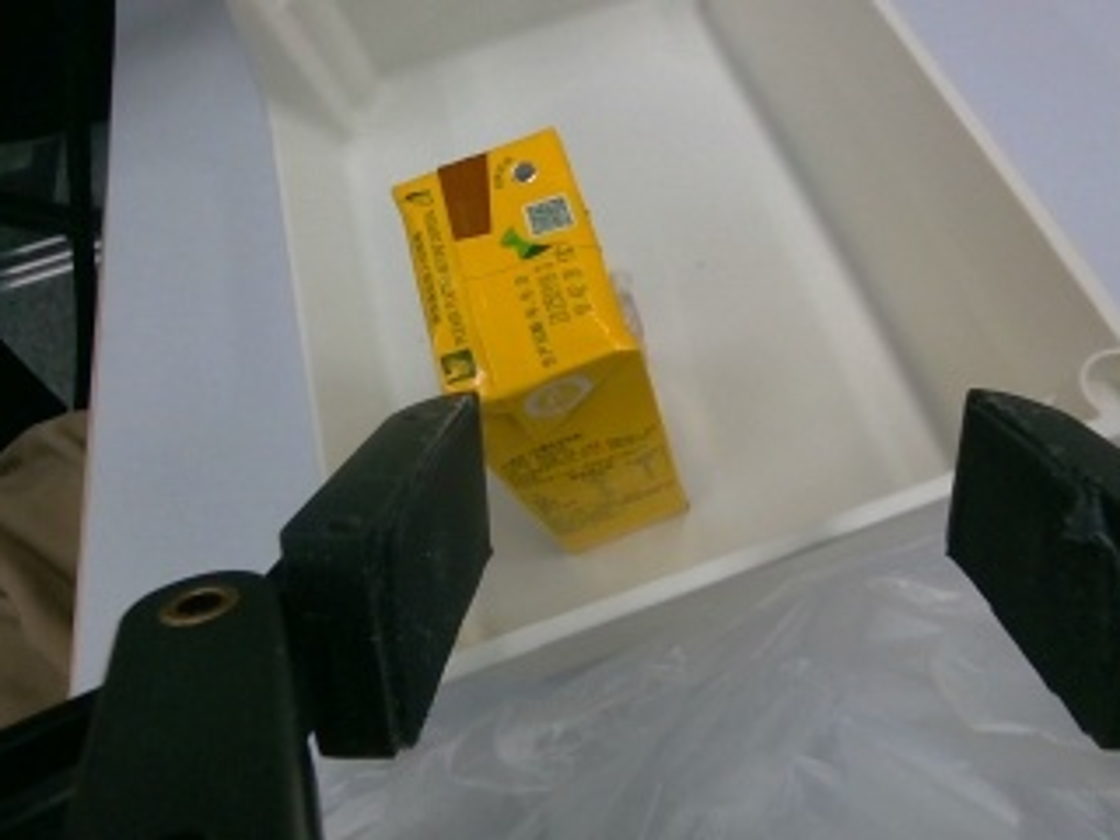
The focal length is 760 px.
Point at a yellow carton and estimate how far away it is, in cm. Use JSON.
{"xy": [537, 344], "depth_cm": 14.9}
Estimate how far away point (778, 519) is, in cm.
23.6
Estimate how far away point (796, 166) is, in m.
0.293
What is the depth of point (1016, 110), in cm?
30.3
